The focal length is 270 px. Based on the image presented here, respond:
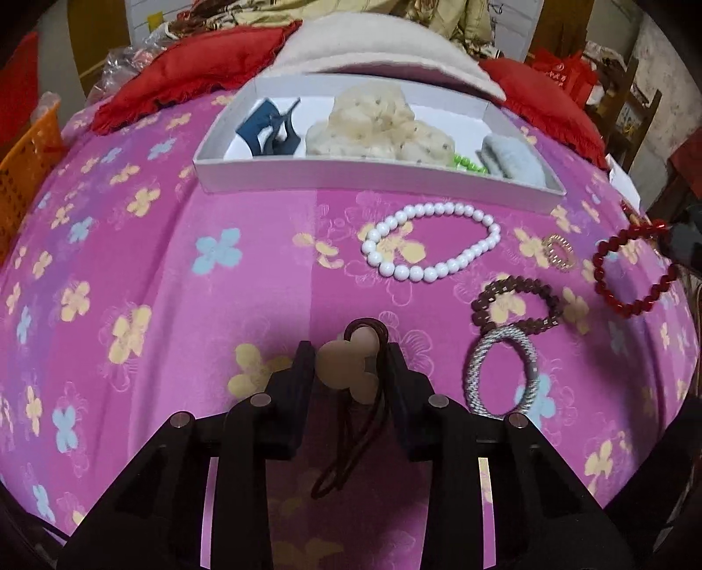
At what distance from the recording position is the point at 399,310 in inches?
6.15

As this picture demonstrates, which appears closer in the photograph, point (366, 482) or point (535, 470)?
point (535, 470)

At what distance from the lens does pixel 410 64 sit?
1.009ft

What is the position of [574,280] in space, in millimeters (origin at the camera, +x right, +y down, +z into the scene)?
(208, -6, 182)

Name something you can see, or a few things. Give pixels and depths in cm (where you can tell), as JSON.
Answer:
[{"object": "white pearl bracelet", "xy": [433, 251]}, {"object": "silver hair tie", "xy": [499, 373]}, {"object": "beige flower charm", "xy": [348, 367], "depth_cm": 11.6}, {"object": "white tray", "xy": [377, 177], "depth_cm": 18.9}, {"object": "brown bead bracelet", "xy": [516, 307]}, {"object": "cream scrunchie", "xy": [377, 127], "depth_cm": 20.6}]

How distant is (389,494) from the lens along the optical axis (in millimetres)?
105

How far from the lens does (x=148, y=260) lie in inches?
6.20

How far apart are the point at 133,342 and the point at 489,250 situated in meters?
0.26

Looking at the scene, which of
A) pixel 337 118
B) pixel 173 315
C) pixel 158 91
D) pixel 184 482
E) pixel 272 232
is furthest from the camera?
pixel 158 91

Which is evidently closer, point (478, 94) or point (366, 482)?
point (366, 482)

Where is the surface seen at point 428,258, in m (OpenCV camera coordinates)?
(0.055, -0.019, 0.177)

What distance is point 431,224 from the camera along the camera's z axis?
0.19 metres

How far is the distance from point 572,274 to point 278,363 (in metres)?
0.26

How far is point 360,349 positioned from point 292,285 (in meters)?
0.06

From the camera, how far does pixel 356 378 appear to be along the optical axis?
115mm

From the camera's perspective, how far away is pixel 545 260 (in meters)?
0.19

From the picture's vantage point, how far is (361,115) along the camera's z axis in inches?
7.99

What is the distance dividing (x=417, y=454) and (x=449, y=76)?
50.3 cm
